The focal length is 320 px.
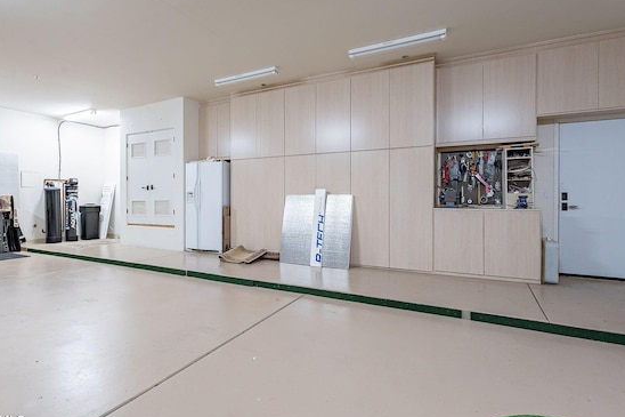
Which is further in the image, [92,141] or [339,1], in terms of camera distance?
[92,141]

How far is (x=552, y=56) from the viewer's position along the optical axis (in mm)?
4193

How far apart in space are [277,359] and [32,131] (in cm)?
888

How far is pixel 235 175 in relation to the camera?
6.18 metres

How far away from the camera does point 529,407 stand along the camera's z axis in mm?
1821

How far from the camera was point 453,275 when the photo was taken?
4.51 metres

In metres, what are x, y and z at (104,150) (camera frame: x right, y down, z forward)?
(-6.04, -1.70, 9.15)

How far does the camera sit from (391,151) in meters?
4.87

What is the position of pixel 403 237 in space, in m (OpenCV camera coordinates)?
(1.35, 0.42, 4.82)

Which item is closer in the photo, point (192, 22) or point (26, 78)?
point (192, 22)

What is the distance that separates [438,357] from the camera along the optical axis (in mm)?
2373

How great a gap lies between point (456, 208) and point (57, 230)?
29.4ft

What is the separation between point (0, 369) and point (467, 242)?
15.9ft

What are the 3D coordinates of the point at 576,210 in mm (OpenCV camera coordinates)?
(3725, 26, 4582)

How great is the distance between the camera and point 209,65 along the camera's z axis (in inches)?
196

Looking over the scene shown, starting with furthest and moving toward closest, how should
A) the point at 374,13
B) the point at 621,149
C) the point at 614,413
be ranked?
the point at 621,149 → the point at 374,13 → the point at 614,413

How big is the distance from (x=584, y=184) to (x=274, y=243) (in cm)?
478

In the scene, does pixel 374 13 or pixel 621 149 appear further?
pixel 621 149

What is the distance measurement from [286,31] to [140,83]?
130 inches

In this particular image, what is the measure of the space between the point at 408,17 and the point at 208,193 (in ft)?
15.1

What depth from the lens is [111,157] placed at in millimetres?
9070

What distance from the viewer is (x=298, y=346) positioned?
251cm

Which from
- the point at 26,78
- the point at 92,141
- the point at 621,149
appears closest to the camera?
the point at 621,149
